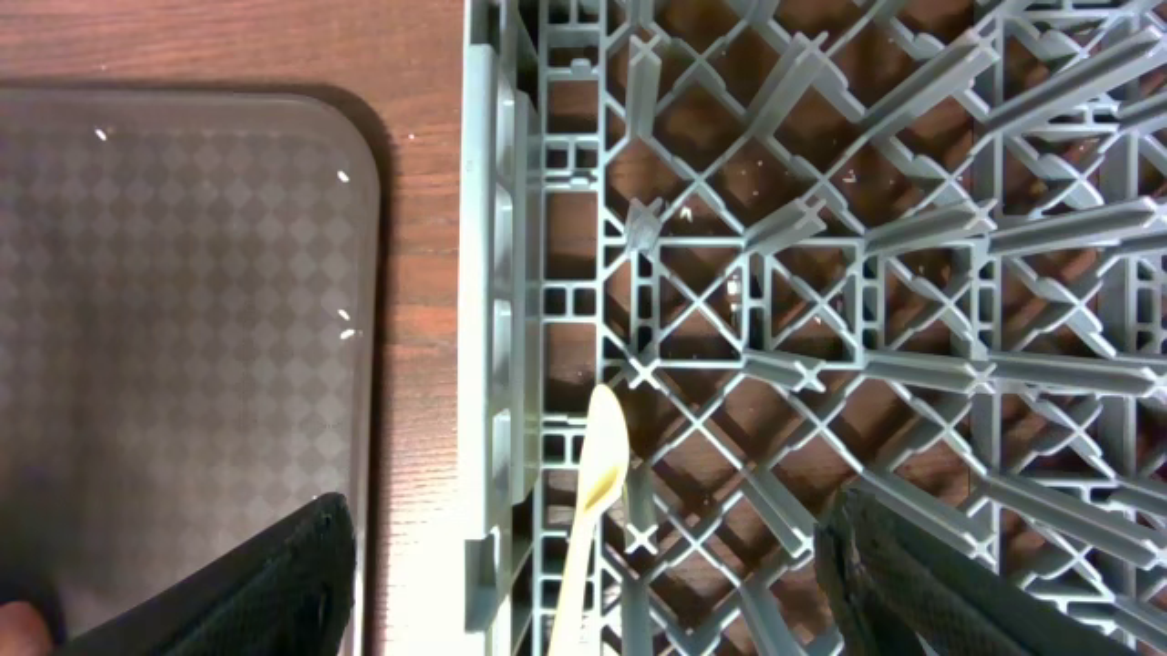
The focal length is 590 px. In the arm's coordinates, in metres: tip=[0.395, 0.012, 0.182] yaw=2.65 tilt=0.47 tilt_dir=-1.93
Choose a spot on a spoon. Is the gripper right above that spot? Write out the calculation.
Spoon: pixel (606, 434)
Where the gripper would land: (603, 423)
Offset right in the picture ≈ 0.001 m
Offset up in the picture ≈ -0.005 m
Picture right, in the arm's axes = (cos(yaw), sin(yaw)) = (cos(2.65), sin(2.65)) = (-0.882, 0.472)
Picture up, in the arm's axes = (-sin(yaw), cos(yaw)) = (-0.472, -0.882)
Move = offset right * picture right + offset up * picture up = 0.001 * (-0.882, 0.472) + (-0.005) * (-0.472, -0.882) = (0.001, 0.005) m
Target = tip + move = (0.395, 0.012) + (0.001, 0.005) = (0.396, 0.017) m
Distance to move = sqrt(0.001^2 + 0.005^2) = 0.005 m
Lined up (within 0.02 m)? 0.005 < 0.02, so yes
